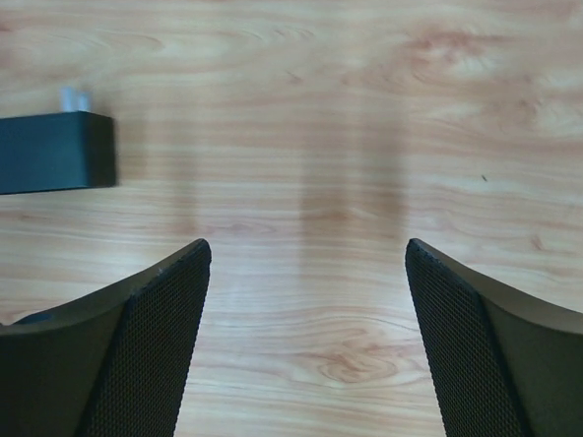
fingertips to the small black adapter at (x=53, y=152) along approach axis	0.076 m
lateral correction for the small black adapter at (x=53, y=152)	left
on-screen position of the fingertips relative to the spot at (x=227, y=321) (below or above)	above
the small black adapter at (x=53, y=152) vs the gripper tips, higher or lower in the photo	higher
